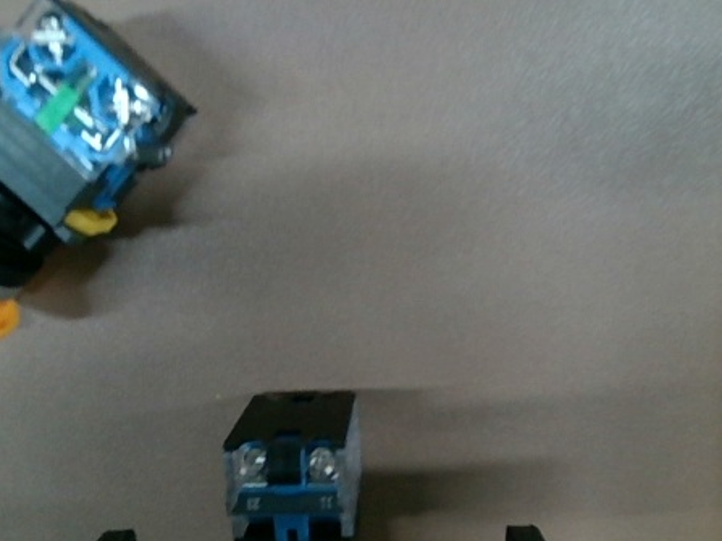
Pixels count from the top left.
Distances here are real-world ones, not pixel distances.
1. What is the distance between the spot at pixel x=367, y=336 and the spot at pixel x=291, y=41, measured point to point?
Approximately 7.8 cm.
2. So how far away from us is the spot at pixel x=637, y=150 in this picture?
Estimated at 15.6 cm.
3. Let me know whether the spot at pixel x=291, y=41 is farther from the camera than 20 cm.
no
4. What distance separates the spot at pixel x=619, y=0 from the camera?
Approximately 15.0 cm.
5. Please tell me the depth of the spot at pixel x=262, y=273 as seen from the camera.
About 16.9 cm from the camera.
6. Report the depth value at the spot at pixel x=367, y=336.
The depth is 17.0 cm.
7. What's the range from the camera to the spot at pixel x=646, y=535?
About 17.2 cm.
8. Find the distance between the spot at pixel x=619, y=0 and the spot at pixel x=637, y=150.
~3.5 cm
